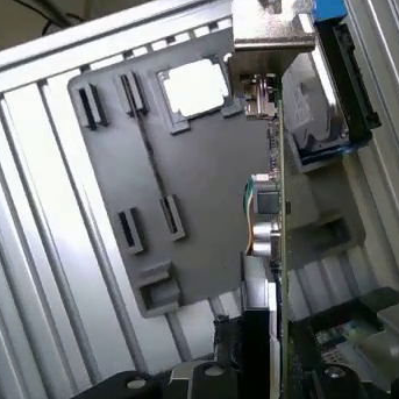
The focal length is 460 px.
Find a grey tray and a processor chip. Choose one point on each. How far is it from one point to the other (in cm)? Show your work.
Grey tray: pixel (170, 215), depth ≈ 37.5 cm
Processor chip: pixel (197, 87), depth ≈ 38.7 cm
Offset in the image plane ≈ 10.9 cm
Depth offset = 38.7 - 37.5 = 1.2 cm
Total distance = √(offset in the image plane² + depth offset²) = √(10.9² + 1.2²) = 11.0 cm
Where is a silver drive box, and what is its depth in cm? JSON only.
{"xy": [327, 105], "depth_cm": 26.2}
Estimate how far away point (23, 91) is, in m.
0.402
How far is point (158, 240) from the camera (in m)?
0.394
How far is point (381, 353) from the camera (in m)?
0.314
